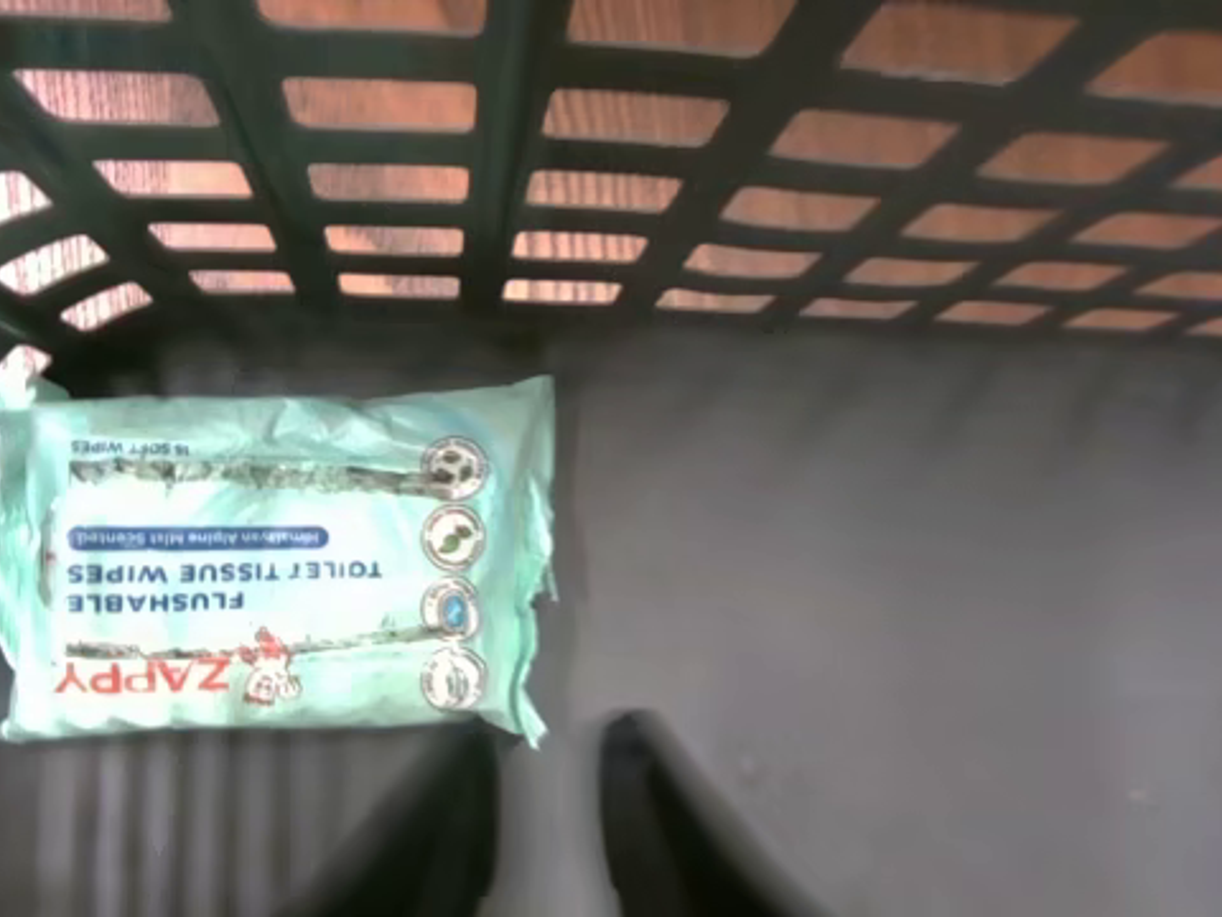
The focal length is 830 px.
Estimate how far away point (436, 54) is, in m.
0.105
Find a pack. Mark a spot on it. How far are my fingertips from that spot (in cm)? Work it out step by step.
Where the fingertips would meet: at (550, 753), depth ≈ 9.5 cm
Pack: at (268, 556), depth ≈ 17.0 cm
Forward = object depth − fingertip depth = 17.0 − 9.5 = 7.5 cm
Right of the fingertips ≈ -5.9 cm
Down from the fingertips ≈ -1.4 cm
Straight-line distance = √(forward² + right² + down²) = √(7.5² + (-5.9)² + (-1.4)²) = 9.6 cm
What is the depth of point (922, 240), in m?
0.162
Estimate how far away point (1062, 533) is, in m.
0.226
